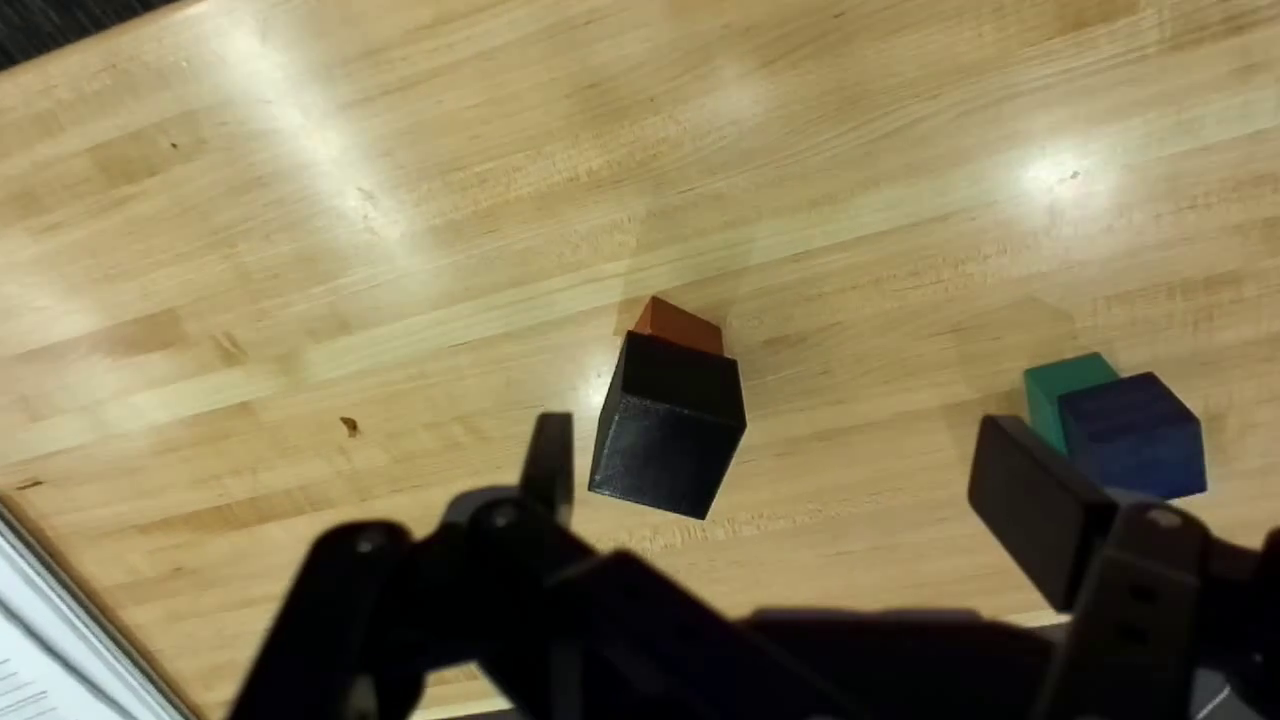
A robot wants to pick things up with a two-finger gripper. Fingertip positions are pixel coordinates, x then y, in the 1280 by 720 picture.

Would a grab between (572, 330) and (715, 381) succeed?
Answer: No

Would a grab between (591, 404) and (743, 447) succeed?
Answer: Yes

